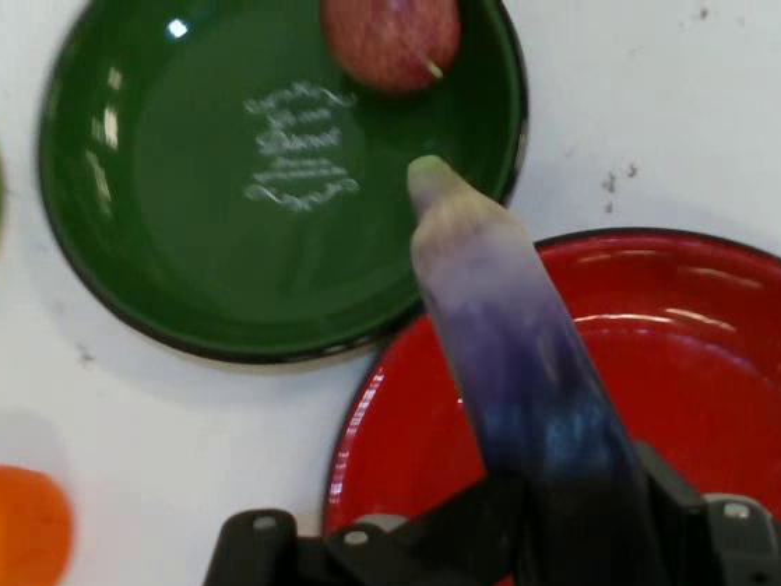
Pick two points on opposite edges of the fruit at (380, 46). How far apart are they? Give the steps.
True size ≈ 5.6 cm
Edges: (330, 46), (457, 46)
Apparent size = 457 - 330 = 127 px
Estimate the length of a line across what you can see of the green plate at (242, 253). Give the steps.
True size ≈ 21.4 cm
Edges: (39, 181), (514, 181)
Apparent size = 514 - 39 = 475 px
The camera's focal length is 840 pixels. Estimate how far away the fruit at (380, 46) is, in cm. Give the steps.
Depth = focal length * true size / apparent size = 840 * 5.6 / 127 = 37.0 cm
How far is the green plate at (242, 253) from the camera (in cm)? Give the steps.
Depth = focal length * true size / apparent size = 840 * 21.4 / 475 = 37.8 cm
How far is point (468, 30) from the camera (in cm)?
38.1
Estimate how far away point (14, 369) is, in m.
0.406
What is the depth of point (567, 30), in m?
0.408
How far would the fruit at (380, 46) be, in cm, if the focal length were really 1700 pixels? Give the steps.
Depth = focal length * true size / apparent size = 1700 * 5.6 / 127 = 75.0 cm
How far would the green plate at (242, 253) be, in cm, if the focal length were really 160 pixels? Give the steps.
Depth = focal length * true size / apparent size = 160 * 21.4 / 475 = 7.2 cm
